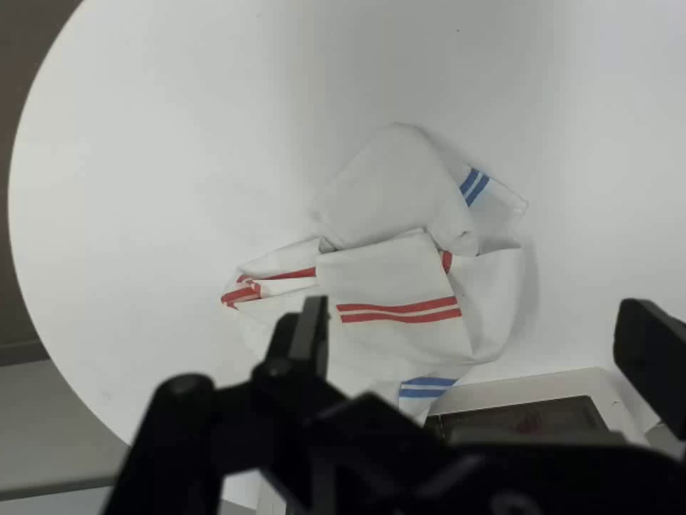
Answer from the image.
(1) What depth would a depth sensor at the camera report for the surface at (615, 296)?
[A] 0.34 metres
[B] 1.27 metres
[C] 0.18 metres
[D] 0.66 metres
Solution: [D]
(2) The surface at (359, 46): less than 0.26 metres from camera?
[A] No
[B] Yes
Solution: [A]
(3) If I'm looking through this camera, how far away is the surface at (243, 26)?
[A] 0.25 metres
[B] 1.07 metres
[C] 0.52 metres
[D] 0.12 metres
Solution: [C]
